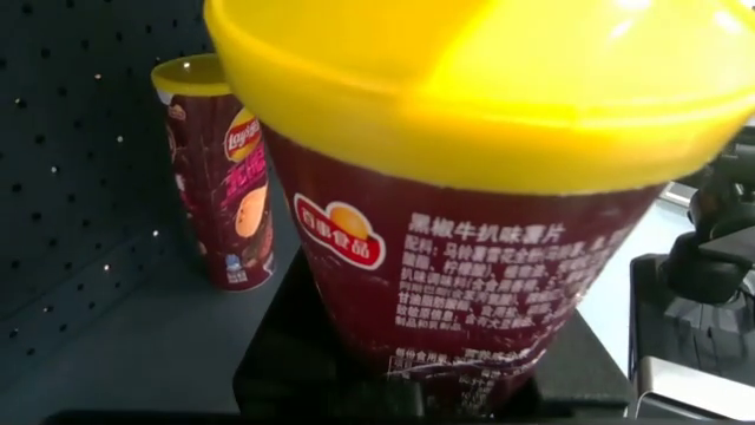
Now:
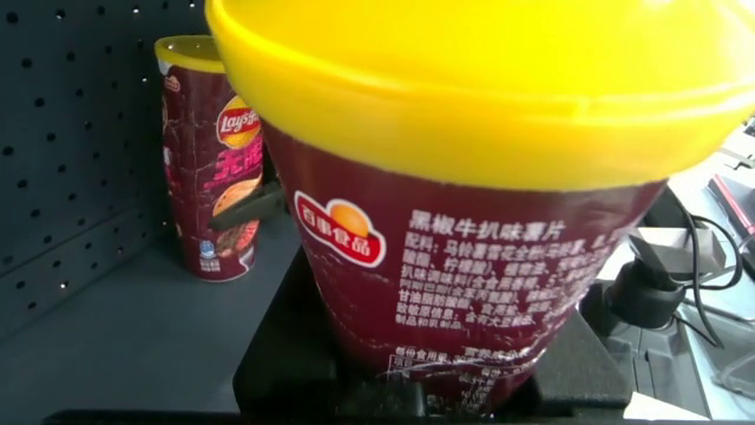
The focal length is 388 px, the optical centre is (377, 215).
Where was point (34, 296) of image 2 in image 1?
[64, 319]
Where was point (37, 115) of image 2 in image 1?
[38, 151]
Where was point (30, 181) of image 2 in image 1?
[43, 214]
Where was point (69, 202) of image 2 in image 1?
[83, 229]
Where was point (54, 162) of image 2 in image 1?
[63, 192]
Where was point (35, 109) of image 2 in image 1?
[36, 145]
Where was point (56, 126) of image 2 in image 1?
[59, 159]
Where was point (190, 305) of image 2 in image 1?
[210, 316]
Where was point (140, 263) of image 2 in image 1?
[163, 280]
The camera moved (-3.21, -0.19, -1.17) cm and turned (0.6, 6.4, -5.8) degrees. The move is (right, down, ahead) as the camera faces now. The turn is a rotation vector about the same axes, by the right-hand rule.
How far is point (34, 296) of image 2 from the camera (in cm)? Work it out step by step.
Match in image 1: (64, 319)
Lens distortion: small
Without the rotation = (64, 319) rotated by (-0.6, -6.4, 5.8) degrees = (-27, 297)
Parallax in x = -27 - 34 = -61 px
Pixels from centre = -27 - 377 = -404 px
Depth = (focal length × move right - pixels from centre × move ahead) / parallax = (388 × (-3.21) - (-404) × (-1.17)) / (-61) = (-1245.48 - 472.68) / (-61) = -1718.16 / (-61) = 28.2 cm
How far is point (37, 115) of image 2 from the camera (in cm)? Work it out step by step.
Match in image 1: (38, 151)
Lens distortion: small
Without the rotation = (38, 151) rotated by (-0.6, -6.4, 5.8) degrees = (-37, 108)
Parallax in x = -37 - 37 = -74 px
Pixels from centre = -37 - 377 = -414 px
Depth = (focal length × move right - pixels from centre × move ahead) / parallax = (388 × (-3.21) - (-414) × (-1.17)) / (-74) = (-1245.48 - 484.38) / (-74) = -1729.86 / (-74) = 23.4 cm
